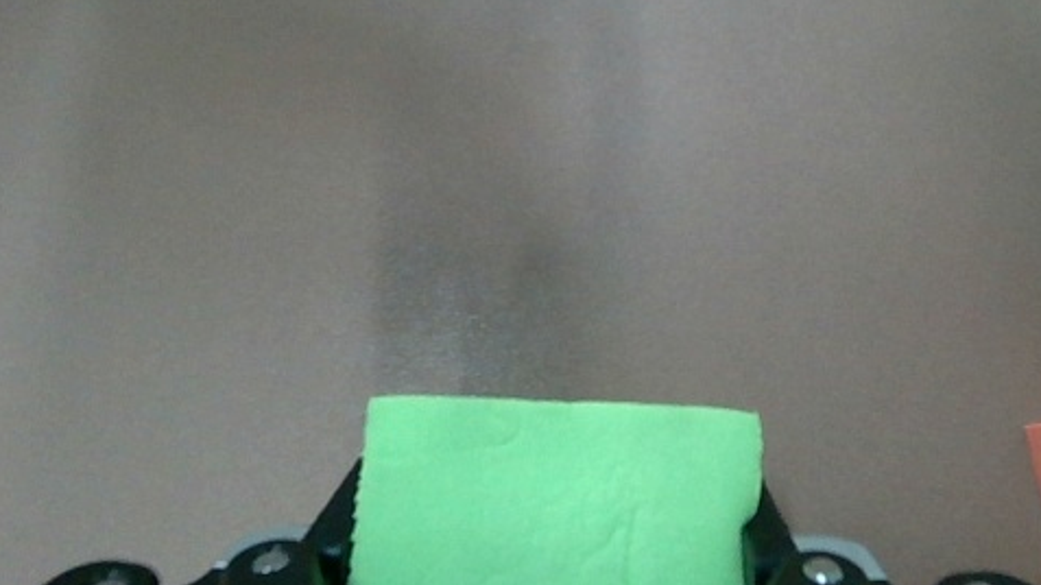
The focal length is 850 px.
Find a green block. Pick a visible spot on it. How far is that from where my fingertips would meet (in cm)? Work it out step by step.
Where the fingertips would meet: pixel (560, 512), depth ≈ 16.4 cm
Green block: pixel (551, 544), depth ≈ 12.0 cm
Forward = object depth - fingertip depth = 12.0 - 16.4 = -4.4 cm
Right of the fingertips ≈ 0.1 cm
Down from the fingertips ≈ -1.2 cm
Straight-line distance = √(forward² + right² + down²) = √((-4.4)² + 0.1² + (-1.2)²) = 4.6 cm
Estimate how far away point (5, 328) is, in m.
0.21
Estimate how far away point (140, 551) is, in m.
0.19
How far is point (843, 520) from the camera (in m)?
0.19
